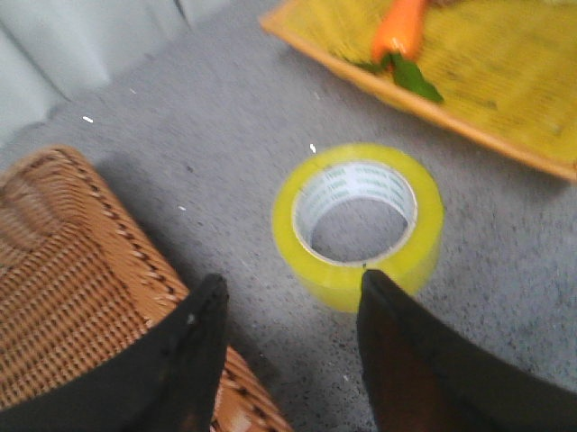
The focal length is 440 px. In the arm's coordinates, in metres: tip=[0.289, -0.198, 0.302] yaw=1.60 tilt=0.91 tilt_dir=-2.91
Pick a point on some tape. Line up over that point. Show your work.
Tape: at (345, 173)
Spot straight below the gripper: (353, 403)
Offset right in the image ≈ 0.006 m
Offset up in the image ≈ 0.147 m
Image right, in the arm's axes = (cos(yaw), sin(yaw)) = (cos(1.60), sin(1.60)) = (-0.029, 1.000)
Image up, in the arm's axes = (-sin(yaw), cos(yaw)) = (-1.000, -0.029)
Move = offset right × image right + offset up × image up = 0.006 × (-0.029, 1.000) + 0.147 × (-1.000, -0.029) = (-0.147, 0.002) m
New position = tip + move = (0.289, -0.198) + (-0.147, 0.002) = (0.142, -0.196) m
Distance to move = √((-0.147)² + 0.002²) = 0.147 m
Already lined up (within 0.02 m)? 0.147 ≥ 0.02, so no
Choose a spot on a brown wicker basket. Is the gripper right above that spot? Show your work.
Brown wicker basket: at (87, 283)
Spot straight below the gripper: (353, 403)
Offset right in the image ≈ -0.198 m
Offset up in the image ≈ 0.084 m
Image right, in the arm's axes = (cos(yaw), sin(yaw)) = (cos(1.60), sin(1.60)) = (-0.029, 1.000)
Image up, in the arm's axes = (-sin(yaw), cos(yaw)) = (-1.000, -0.029)
Move = offset right × image right + offset up × image up = -0.198 × (-0.029, 1.000) + 0.084 × (-1.000, -0.029) = (-0.078, -0.200) m
New position = tip + move = (0.289, -0.198) + (-0.078, -0.200) = (0.211, -0.398) m
Distance to move = √((-0.078)² + (-0.200)²) = 0.215 m
Lined up (within 0.02 m)? 0.215 ≥ 0.02, so no
